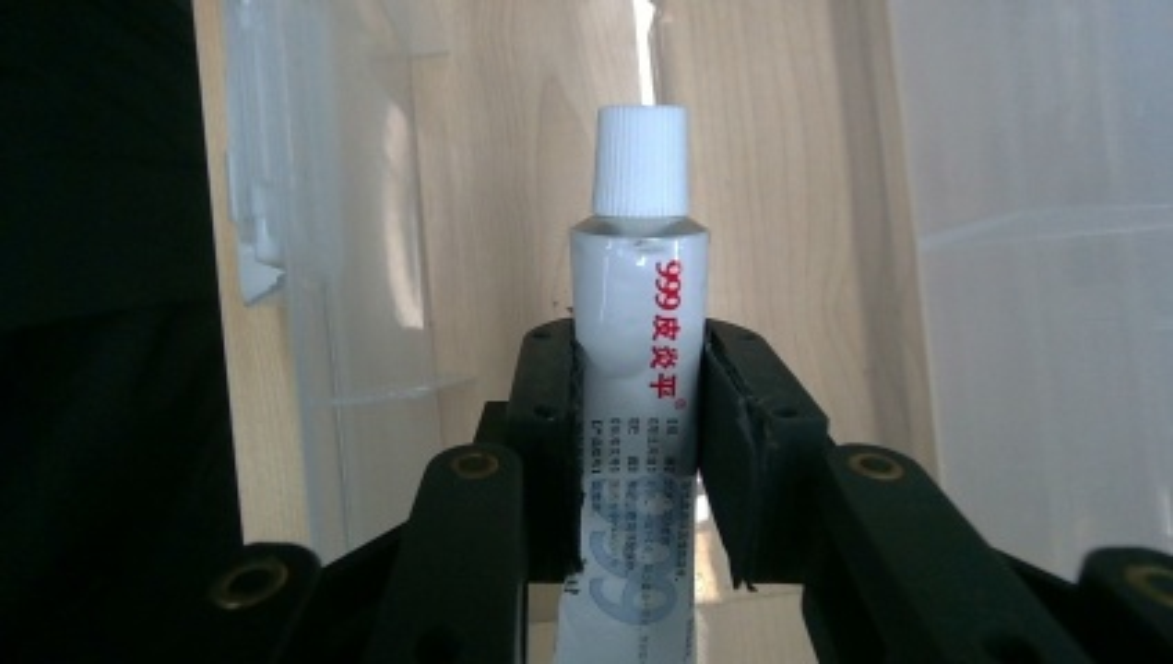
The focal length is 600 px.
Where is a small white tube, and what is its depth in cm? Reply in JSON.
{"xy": [637, 244], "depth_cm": 8.7}
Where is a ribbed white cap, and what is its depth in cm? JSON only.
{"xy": [640, 148], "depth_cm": 8.9}
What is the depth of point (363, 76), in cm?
22.3
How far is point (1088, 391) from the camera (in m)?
0.233
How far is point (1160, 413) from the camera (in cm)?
23.5
